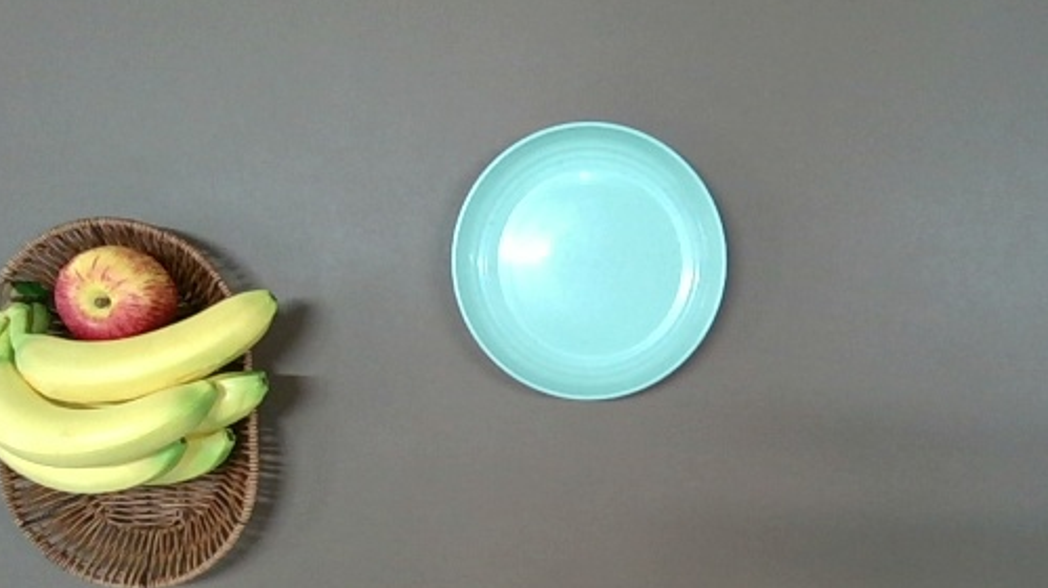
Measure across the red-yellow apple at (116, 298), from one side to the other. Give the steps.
Actual size ≈ 6.2 cm
Edge pixels: (116, 246), (116, 337)
Size in pixels = 337 - 246 = 91 px
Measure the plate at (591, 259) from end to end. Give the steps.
Actual size ≈ 19.7 cm
Edge pixels: (589, 122), (589, 397)
Size in pixels = 397 - 122 = 275 px
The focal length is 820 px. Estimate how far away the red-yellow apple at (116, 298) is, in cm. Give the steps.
Distance = focal length · actual size / size in pixels = 820 · 6.2 / 91 = 55.9 cm
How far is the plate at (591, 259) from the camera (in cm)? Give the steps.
Distance = focal length · actual size / size in pixels = 820 · 19.7 / 275 = 58.7 cm
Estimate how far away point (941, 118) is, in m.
0.591
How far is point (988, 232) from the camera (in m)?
0.599
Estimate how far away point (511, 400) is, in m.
0.623
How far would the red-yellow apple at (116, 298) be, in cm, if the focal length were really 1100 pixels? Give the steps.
Distance = focal length · actual size / size in pixels = 1100 · 6.2 / 91 = 74.9 cm
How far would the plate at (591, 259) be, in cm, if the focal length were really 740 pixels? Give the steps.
Distance = focal length · actual size / size in pixels = 740 · 19.7 / 275 = 53.0 cm
